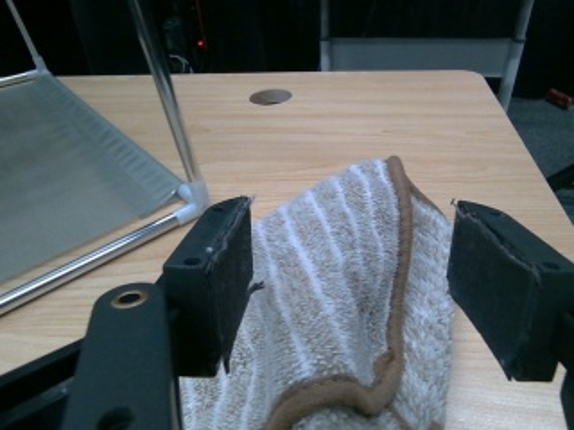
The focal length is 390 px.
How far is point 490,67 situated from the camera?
4.788 feet

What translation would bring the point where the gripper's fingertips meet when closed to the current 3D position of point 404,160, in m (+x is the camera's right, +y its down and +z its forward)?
(0.080, -0.052, 0.207)

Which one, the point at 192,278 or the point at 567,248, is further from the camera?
the point at 567,248

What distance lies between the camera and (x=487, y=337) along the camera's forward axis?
0.082 meters

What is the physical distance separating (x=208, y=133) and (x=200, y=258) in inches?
13.37

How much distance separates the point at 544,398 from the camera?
15.7cm

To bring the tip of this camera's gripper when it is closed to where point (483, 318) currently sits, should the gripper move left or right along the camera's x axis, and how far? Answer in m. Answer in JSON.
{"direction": "right", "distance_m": 0.026}

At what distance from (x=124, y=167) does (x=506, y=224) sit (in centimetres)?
33.2

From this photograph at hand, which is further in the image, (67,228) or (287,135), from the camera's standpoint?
(287,135)

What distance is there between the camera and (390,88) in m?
0.445

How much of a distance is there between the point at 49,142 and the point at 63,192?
0.112 meters

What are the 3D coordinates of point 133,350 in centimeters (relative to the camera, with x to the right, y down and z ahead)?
(-2.2, 1.9, 5.7)

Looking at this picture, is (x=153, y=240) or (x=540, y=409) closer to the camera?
(x=540, y=409)

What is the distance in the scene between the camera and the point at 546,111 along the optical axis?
171.4 cm

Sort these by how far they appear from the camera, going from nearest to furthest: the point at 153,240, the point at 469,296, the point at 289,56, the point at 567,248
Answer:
the point at 469,296 → the point at 567,248 → the point at 153,240 → the point at 289,56

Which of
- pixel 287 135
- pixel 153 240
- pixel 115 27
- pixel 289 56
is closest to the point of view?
pixel 153 240

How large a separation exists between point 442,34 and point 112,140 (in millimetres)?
1555

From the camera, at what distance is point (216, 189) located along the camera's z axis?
1.021 ft

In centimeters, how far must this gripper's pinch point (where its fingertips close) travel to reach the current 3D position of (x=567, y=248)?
18.7

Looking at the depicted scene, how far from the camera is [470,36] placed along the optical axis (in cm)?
148.3

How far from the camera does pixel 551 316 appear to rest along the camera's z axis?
6.7 centimetres

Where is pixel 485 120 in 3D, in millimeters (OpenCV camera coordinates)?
(191, -91, 360)

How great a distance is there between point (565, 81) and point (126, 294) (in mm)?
2216

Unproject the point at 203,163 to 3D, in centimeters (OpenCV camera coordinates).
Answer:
(-7.2, -4.4, 34.7)

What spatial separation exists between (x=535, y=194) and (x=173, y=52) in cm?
188.5

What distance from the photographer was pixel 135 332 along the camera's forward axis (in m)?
0.061

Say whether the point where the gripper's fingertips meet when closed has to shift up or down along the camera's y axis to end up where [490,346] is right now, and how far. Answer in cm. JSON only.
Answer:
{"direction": "down", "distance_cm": 2.2}
